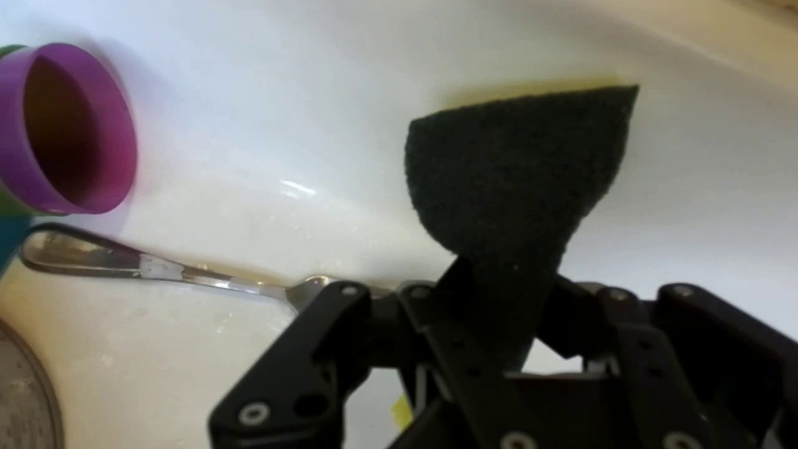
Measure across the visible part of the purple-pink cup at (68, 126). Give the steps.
Physical size ≈ 7.7 cm
Opposite edges: (68, 44), (68, 214)
Size in the image = 214 − 44 = 170 px
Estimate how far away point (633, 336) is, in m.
0.10
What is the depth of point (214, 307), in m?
0.24
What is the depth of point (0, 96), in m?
0.18
